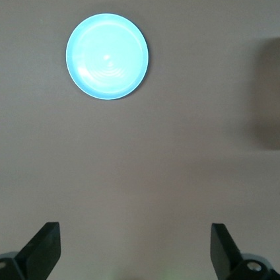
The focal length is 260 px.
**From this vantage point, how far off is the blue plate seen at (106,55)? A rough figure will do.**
58 cm.

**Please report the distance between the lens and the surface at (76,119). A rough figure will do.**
62 cm.

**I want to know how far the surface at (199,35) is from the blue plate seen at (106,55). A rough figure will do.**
21 cm.

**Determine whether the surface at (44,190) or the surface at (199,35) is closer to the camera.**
The surface at (199,35).

